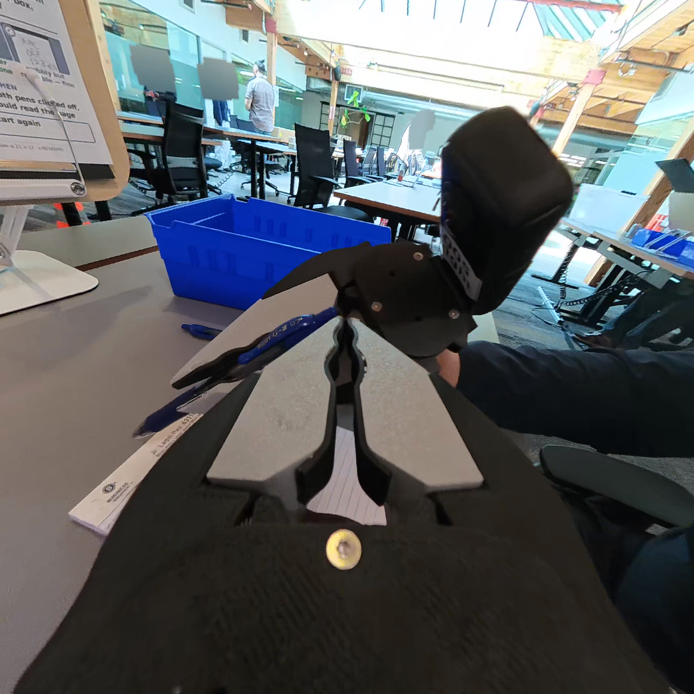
[INFO] pixel (19, 52) or pixel (468, 193) in front: Pixel (468, 193)
[INFO] point-to-point distance pixel (536, 448)–pixel (402, 210): 1.36 m
[INFO] Distance (pixel (19, 52), pixel (222, 189)): 4.81 m
